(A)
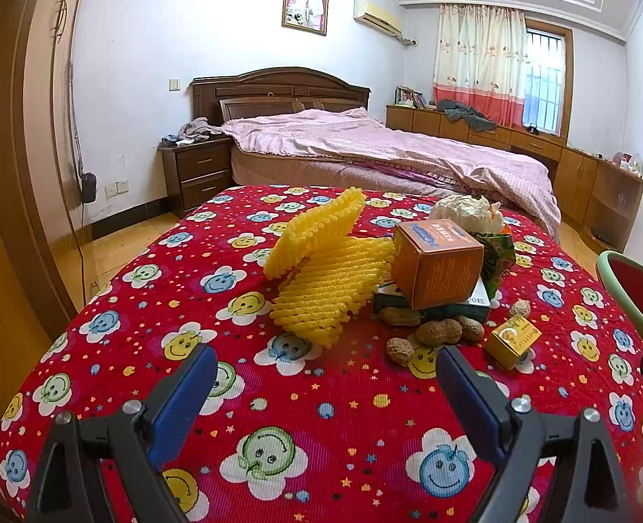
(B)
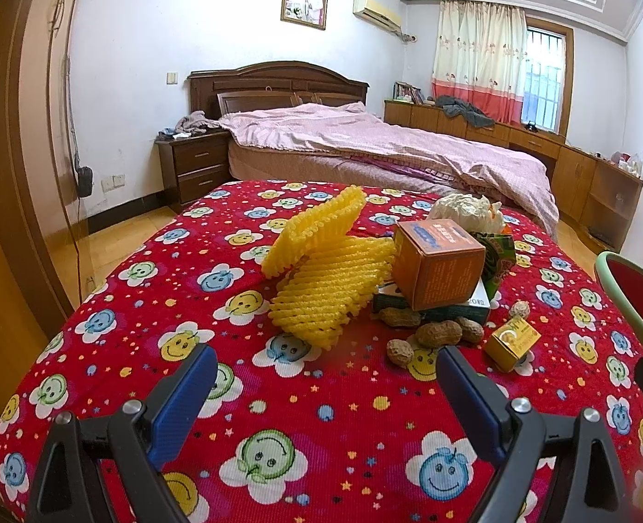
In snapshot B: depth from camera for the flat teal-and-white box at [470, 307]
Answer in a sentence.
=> The camera is 182 millimeters from the flat teal-and-white box at [470, 307].
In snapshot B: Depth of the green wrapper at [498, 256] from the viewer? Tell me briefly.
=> About 199 millimeters from the camera.
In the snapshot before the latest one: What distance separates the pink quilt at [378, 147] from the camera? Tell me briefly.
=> 1256 millimeters.
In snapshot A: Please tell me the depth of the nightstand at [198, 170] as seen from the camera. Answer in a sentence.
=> That's 1656 millimeters.
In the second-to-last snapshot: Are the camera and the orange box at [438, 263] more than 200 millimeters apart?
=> No.
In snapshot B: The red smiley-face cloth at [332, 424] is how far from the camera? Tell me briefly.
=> Close to 129 millimeters.
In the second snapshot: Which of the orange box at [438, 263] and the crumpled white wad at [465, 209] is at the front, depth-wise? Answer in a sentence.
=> The orange box is closest.
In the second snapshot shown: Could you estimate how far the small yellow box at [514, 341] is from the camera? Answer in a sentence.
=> That's 153 millimeters.
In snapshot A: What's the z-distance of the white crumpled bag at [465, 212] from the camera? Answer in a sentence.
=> I'd estimate 226 millimeters.
